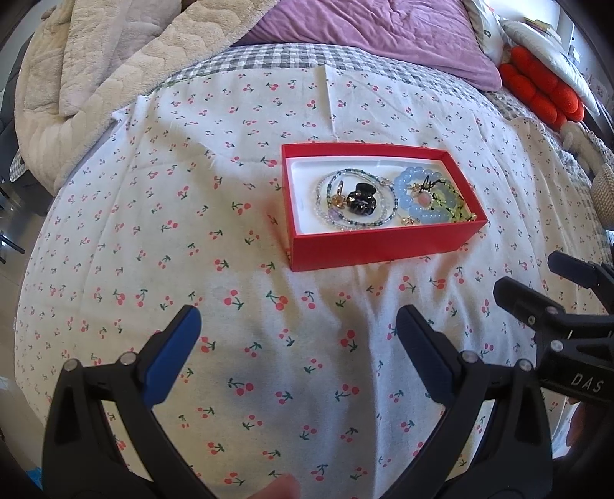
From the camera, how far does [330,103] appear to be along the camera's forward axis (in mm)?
285

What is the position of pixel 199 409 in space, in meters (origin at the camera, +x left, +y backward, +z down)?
(0.074, -0.135, 0.127)

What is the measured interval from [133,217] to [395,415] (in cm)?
31.8

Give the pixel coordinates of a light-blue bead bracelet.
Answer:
[413,200]

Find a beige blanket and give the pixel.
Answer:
(96, 77)

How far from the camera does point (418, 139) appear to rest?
27.7 cm

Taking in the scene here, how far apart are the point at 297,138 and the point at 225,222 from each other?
13.2cm

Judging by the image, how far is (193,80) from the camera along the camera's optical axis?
0.29 metres

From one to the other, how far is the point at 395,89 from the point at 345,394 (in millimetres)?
408

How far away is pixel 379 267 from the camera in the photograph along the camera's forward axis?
0.20 meters

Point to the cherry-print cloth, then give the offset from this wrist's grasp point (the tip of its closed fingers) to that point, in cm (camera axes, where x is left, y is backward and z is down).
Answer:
(238, 246), offset (5.0, -6.8, -3.1)

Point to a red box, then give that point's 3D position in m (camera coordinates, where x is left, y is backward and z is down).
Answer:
[378, 246], at (-0.062, -0.171, 0.003)

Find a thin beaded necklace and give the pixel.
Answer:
[326,192]

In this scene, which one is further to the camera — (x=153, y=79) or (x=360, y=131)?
(x=153, y=79)

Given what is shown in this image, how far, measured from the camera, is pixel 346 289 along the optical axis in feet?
0.61

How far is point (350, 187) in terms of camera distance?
0.19 m

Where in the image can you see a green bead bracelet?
(457, 202)

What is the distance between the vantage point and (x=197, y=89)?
0.29 m

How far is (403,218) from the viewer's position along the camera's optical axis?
0.592 feet

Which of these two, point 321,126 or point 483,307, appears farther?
point 321,126

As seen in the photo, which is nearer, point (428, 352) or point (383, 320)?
point (428, 352)

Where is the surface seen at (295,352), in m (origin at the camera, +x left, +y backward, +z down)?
(0.001, -0.163, 0.082)

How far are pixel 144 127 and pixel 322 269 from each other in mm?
361
